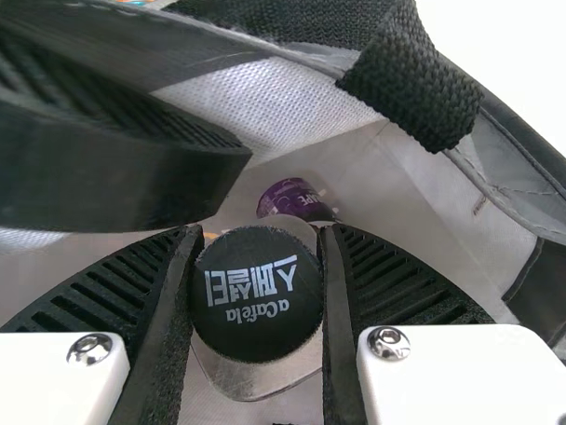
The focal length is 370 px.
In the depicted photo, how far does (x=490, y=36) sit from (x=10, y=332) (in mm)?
413

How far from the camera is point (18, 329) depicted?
7.2 centimetres

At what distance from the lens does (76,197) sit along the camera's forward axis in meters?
0.07

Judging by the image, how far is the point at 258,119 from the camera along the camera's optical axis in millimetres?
108

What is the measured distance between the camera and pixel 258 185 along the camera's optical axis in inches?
12.67

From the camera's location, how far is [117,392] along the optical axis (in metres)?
0.06

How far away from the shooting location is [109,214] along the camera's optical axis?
2.93 inches

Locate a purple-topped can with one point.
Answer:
(291, 200)

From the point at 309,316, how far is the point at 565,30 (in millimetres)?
340

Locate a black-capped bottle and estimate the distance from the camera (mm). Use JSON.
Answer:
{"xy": [257, 295], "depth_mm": 97}

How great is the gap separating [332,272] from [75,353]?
0.188 ft

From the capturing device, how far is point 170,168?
79 millimetres

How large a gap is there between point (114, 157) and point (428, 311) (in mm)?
71

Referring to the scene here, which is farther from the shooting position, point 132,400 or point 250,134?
point 250,134

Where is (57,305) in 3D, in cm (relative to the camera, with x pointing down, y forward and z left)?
(2.1, 8.1, 5.0)

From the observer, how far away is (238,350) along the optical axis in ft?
0.32

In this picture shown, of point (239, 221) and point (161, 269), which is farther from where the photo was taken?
point (239, 221)

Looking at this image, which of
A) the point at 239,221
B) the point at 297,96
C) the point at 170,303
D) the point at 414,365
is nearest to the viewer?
the point at 414,365

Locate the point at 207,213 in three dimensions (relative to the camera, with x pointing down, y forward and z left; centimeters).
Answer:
(0.0, 10.0, 2.1)
